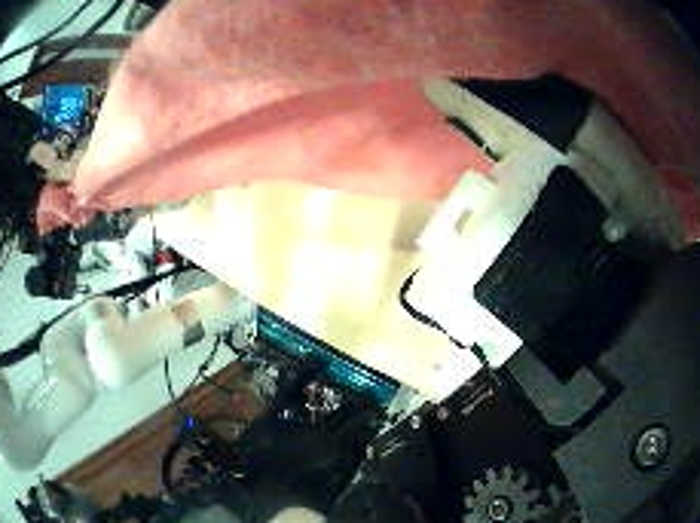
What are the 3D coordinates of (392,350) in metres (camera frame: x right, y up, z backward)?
(0.058, -0.117, -0.291)

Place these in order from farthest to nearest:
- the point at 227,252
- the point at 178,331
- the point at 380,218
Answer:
the point at 227,252 → the point at 178,331 → the point at 380,218

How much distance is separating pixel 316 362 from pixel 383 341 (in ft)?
0.619

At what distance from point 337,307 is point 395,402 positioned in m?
0.207

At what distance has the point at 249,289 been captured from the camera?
1.304ft

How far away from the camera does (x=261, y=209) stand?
1.111ft

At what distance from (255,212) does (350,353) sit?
26.1 centimetres

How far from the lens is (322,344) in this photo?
0.413m

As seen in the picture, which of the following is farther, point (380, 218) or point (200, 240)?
point (200, 240)

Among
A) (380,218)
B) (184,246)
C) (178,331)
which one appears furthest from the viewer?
(184,246)

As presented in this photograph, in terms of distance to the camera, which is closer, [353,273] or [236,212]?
[353,273]

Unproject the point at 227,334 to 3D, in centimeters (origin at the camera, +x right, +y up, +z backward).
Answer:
(-30.0, -17.6, -50.6)

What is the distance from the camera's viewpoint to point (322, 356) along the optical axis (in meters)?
0.418

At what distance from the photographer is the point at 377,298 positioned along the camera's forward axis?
0.935 ft

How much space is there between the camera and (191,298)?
14.87 inches

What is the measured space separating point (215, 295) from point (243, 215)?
17.7cm

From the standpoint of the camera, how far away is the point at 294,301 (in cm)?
35.0

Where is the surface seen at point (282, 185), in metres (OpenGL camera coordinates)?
(-0.093, 0.108, -0.310)

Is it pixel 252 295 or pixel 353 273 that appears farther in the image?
pixel 252 295

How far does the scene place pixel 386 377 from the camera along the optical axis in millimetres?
362

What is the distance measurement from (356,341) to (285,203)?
21.8 cm

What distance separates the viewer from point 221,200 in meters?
0.379
